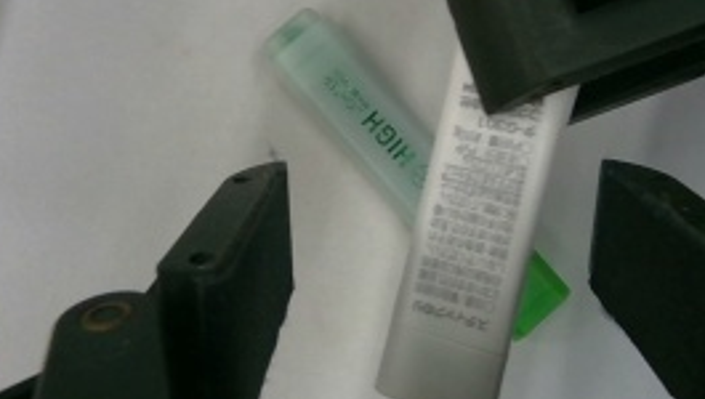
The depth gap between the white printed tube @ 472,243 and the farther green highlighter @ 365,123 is 8.5 cm.
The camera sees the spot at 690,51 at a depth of 10.0 cm.
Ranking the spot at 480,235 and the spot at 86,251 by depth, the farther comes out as the spot at 86,251.
